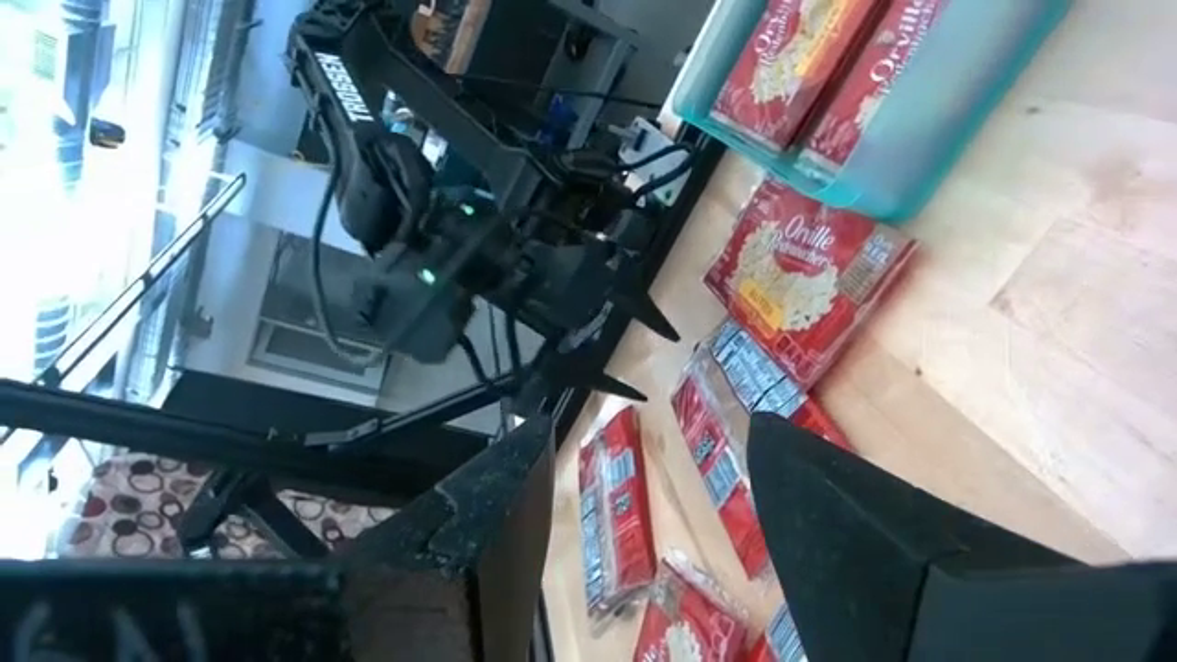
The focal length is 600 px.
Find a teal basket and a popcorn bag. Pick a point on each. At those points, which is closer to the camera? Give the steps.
Teal basket: at (986, 35), depth ≈ 27.8 cm
Popcorn bag: at (615, 502), depth ≈ 51.1 cm
Comparison: 27.8 < 51.1
Answer: teal basket
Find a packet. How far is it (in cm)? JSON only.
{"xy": [692, 624], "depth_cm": 37.9}
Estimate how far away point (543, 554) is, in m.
0.09
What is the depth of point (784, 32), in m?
0.45
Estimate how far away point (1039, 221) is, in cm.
26.9
